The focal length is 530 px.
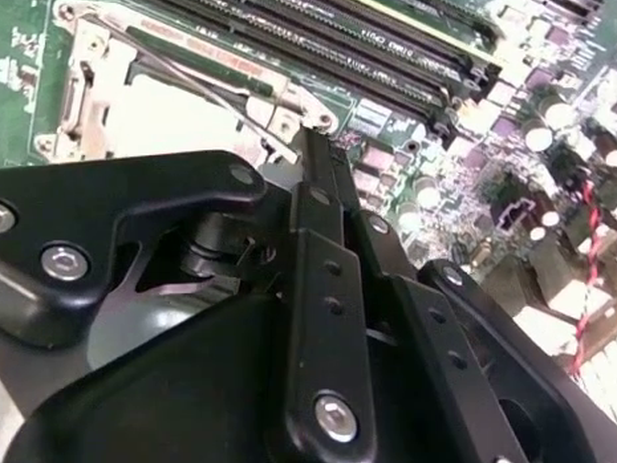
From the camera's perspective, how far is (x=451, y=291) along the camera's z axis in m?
0.11

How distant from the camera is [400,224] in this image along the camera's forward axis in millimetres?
200

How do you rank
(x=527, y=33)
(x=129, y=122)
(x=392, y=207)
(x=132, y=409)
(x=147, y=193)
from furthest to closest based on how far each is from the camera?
1. (x=392, y=207)
2. (x=129, y=122)
3. (x=527, y=33)
4. (x=147, y=193)
5. (x=132, y=409)

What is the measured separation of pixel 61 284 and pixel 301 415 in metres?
0.04

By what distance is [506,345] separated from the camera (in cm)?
10.6

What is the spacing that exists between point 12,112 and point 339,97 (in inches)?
4.87

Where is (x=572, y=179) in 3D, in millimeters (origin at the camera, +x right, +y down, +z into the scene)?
(85, -17, 174)

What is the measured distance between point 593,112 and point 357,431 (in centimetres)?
15.5

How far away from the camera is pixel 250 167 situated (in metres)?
0.12

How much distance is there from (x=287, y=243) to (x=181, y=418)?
43 mm

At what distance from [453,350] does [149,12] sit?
0.14m

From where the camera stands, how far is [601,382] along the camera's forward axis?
279 mm

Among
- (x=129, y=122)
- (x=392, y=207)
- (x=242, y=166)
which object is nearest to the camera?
(x=242, y=166)

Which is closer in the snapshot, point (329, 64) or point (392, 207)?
point (329, 64)

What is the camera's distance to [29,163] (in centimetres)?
20.4

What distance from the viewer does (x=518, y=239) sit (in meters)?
0.21

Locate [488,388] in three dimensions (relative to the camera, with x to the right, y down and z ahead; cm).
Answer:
(2.7, 2.4, 8.4)

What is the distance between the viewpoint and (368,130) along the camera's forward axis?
18.5 centimetres

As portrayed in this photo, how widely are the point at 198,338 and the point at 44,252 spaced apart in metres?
0.02

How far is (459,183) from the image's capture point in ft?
0.64

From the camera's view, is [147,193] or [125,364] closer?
[125,364]

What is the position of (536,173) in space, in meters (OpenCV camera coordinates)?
(0.081, -0.021, 0.190)

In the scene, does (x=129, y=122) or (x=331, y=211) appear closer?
(x=331, y=211)
